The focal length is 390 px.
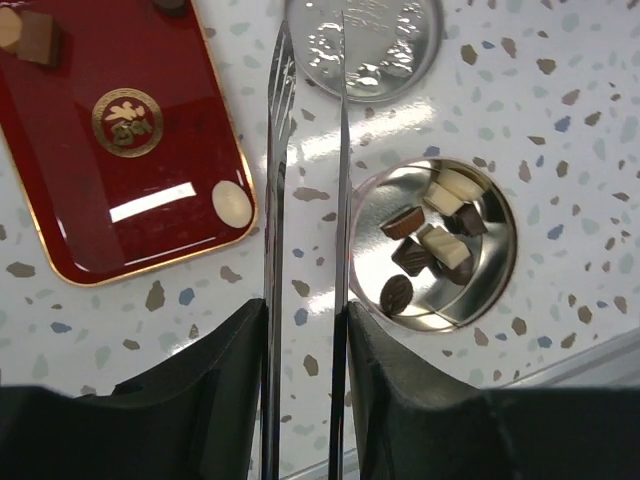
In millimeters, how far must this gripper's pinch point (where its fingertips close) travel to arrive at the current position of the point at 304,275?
196

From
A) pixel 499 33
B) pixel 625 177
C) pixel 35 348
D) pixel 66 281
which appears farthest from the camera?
pixel 625 177

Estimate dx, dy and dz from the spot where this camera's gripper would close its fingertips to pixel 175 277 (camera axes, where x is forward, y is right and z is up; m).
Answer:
(0.182, -0.120, -0.005)

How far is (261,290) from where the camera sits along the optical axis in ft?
1.116

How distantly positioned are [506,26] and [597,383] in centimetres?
35.8

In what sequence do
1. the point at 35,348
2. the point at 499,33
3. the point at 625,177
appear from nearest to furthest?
the point at 35,348
the point at 499,33
the point at 625,177

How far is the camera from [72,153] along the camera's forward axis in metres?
0.311

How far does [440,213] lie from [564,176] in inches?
5.25

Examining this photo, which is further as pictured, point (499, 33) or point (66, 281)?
point (499, 33)

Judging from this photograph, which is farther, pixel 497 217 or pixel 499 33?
pixel 499 33

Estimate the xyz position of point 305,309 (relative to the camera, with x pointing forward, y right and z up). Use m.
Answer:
(0.346, -0.019, -0.059)

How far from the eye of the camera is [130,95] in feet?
1.030

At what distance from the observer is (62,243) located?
12.22 inches

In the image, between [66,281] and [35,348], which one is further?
[35,348]

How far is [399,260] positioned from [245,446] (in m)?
0.254

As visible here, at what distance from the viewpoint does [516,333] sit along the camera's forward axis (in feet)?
1.229

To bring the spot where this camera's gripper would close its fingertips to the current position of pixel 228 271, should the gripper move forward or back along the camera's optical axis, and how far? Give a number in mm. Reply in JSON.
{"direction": "forward", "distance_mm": 187}

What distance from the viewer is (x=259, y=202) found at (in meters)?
0.335

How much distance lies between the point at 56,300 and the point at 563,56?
19.73 inches

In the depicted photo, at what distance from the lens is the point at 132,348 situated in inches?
12.95

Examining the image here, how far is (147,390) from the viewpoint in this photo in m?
0.068

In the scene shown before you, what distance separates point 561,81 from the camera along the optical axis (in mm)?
364

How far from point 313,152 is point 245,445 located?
269mm

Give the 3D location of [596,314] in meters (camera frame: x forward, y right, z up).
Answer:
(0.384, 0.269, -0.071)

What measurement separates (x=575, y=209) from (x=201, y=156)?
351 millimetres

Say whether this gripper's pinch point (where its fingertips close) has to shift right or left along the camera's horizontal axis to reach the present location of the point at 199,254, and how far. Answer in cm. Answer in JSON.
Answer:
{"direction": "left", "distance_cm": 9.5}

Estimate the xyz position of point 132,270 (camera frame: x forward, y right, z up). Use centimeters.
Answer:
(31.3, -15.6, -2.2)
